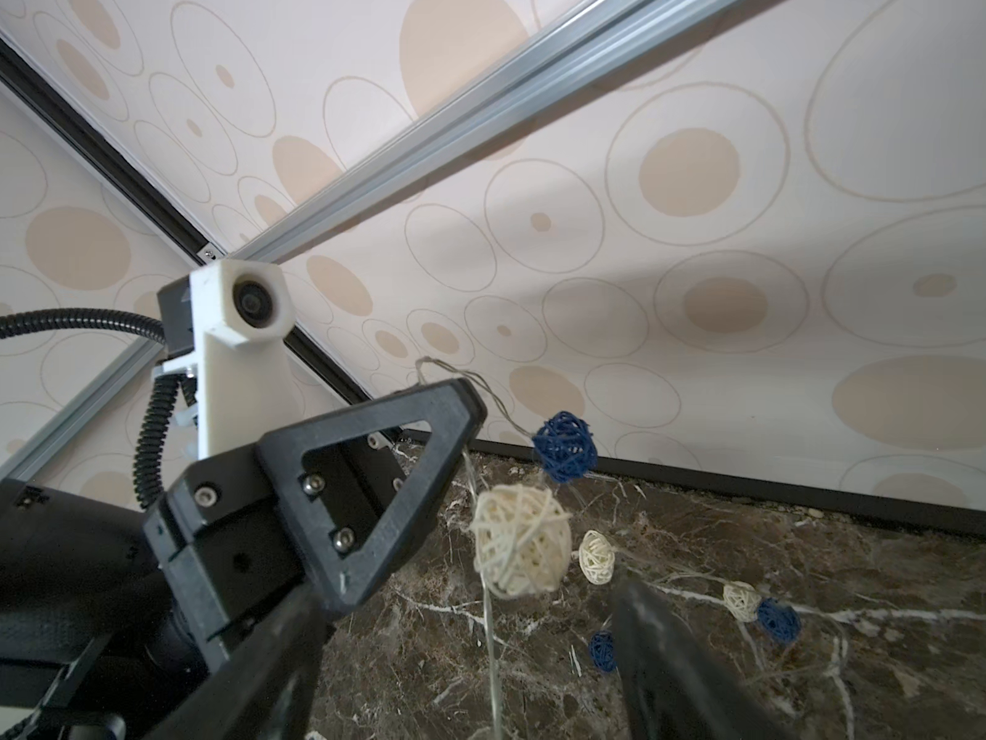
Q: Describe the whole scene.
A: A black robot arm with a gripper and a white camera mount reaches over a dark, marbled surface with pale veins. Cream and blue woven balls hang from or lie along a thin string. Behind them are pale panels patterned with beige circles and ovals, held in a metal frame.
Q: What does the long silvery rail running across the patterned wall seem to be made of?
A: It seems to be made of metal, probably aluminium.
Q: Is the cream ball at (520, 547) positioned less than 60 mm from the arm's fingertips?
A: yes
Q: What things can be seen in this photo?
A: There are cream and blue woven balls, a thin string, a black robot arm and gripper, a small camera in a white mount, a ribbed black cable, metal rails, patterned panels and a dark marbled surface.
